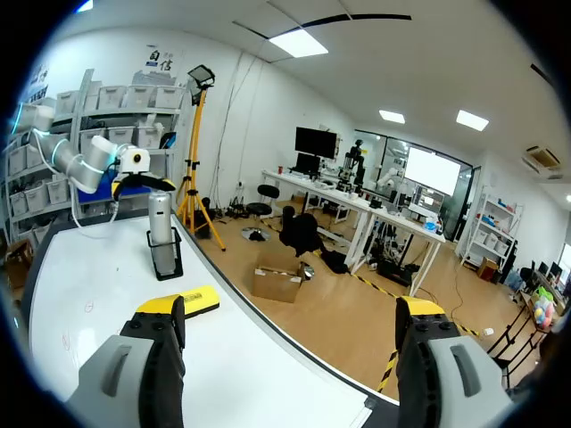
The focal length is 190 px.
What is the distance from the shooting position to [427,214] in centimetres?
155.1

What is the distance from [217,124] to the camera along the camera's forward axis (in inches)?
92.20

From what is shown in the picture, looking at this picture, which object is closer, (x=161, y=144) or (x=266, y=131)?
(x=161, y=144)

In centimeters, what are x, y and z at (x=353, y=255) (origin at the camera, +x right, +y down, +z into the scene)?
(69.7, 40.9, 195.9)

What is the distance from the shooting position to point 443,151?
3679 mm

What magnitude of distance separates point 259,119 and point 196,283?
3.06m

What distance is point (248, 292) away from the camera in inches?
55.38

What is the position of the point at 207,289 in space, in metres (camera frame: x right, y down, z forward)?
(-0.170, 0.146, 0.340)

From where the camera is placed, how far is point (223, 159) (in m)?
2.65

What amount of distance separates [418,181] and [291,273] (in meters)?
1.60

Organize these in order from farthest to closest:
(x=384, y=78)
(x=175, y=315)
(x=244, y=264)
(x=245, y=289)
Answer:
1. (x=384, y=78)
2. (x=244, y=264)
3. (x=245, y=289)
4. (x=175, y=315)

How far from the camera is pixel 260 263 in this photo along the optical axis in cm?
162.2

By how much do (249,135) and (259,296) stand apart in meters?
2.48

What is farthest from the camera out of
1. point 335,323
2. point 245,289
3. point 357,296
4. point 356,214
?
point 356,214

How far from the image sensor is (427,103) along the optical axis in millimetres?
2260

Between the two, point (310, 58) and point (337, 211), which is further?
point (337, 211)

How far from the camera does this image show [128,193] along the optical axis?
131.1 cm

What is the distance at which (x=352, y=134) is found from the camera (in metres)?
5.26

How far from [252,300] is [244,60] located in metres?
3.25

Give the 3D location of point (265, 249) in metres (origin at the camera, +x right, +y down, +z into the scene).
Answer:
(-0.282, 0.352, 2.104)

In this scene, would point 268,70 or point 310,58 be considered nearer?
point 310,58

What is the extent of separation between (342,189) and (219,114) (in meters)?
2.09

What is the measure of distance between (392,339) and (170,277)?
1517 millimetres
